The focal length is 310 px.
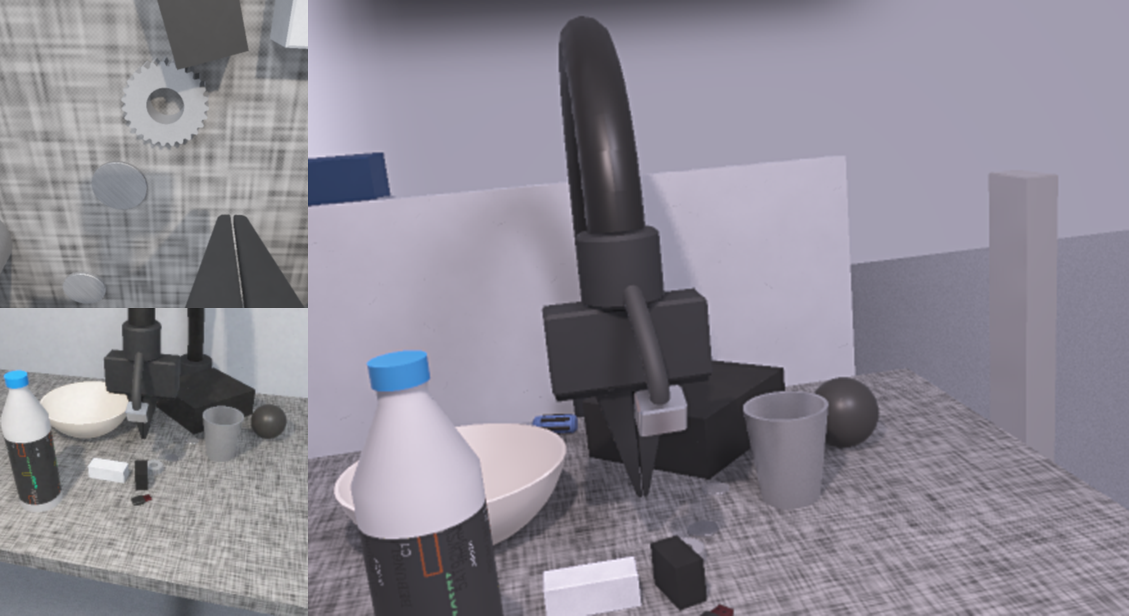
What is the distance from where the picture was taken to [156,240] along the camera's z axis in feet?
0.527

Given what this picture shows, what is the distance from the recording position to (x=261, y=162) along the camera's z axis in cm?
13.3

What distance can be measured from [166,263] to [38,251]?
0.220 feet

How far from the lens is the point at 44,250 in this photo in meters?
0.173

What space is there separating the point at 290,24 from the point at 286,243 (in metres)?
0.110

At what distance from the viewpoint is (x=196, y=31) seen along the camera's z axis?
0.084 m

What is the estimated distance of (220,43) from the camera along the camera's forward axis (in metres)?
0.084

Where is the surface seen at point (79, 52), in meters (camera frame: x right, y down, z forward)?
(-0.028, -0.039, 0.123)

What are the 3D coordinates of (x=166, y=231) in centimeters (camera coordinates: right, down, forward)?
(0.6, 3.9, 15.7)

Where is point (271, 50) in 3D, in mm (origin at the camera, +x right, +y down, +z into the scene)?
(44, -39, 112)

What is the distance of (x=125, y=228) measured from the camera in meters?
0.160

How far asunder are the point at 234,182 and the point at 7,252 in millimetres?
119

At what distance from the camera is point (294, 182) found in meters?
0.136

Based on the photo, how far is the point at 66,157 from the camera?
0.477ft

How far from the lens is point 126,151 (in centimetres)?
14.0
